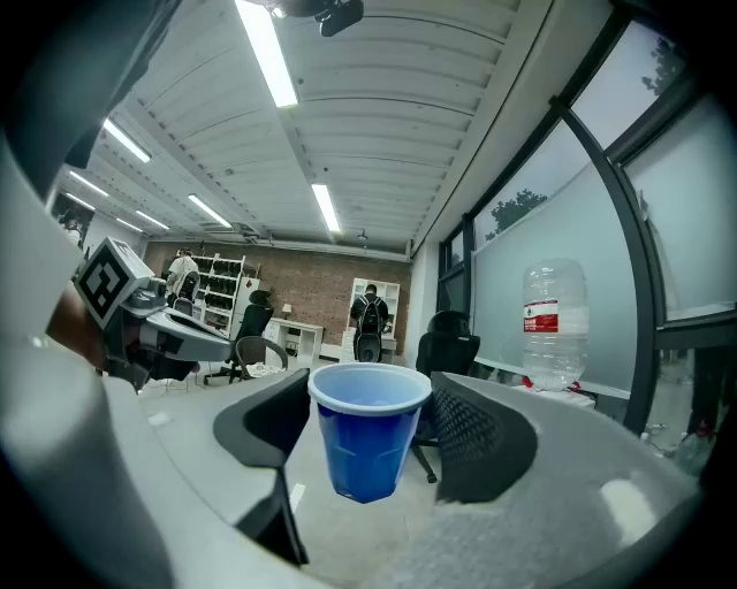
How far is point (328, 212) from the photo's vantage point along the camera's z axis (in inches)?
92.81

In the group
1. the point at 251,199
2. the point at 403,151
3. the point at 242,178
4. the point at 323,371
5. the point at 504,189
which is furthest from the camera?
the point at 251,199

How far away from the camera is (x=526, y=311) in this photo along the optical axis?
19.52 inches

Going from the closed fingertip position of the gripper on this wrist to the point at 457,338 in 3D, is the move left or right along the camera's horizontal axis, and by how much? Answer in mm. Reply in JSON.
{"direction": "right", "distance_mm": 535}

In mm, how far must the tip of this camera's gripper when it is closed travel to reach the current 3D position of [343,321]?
3574

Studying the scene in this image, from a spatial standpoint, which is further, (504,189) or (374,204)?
(374,204)

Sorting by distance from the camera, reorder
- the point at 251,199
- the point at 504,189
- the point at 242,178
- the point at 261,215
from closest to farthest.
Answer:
the point at 504,189, the point at 242,178, the point at 251,199, the point at 261,215

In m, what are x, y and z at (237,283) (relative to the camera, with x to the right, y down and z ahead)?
(-2.770, -0.142, 3.211)

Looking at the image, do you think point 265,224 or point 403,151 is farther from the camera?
point 265,224

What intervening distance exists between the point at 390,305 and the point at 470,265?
1.887 metres

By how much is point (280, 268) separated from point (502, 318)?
4.173m

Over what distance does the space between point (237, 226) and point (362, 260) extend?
10.034 feet

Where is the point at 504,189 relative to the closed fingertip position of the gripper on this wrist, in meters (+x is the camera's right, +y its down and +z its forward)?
(1.345, -1.041, 1.192)

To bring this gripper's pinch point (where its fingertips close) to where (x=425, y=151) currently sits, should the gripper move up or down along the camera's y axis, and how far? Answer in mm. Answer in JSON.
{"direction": "up", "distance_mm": 1535}

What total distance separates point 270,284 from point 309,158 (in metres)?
2.954

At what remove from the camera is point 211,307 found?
10.307 ft

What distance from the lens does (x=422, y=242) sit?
3086 millimetres

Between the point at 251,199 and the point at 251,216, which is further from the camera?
the point at 251,216

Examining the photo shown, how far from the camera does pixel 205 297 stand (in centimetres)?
313.0

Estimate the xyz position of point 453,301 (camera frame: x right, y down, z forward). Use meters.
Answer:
(1.176, 0.163, 2.259)

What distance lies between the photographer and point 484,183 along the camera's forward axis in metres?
1.456

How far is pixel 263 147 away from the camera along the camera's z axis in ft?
5.050

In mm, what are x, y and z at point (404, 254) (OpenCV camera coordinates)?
(792, -762, 3652)

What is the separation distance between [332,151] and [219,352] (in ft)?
7.453

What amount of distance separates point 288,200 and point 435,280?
9.119 ft

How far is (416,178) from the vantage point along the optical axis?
6.335 ft

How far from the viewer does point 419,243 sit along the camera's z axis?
123.14 inches
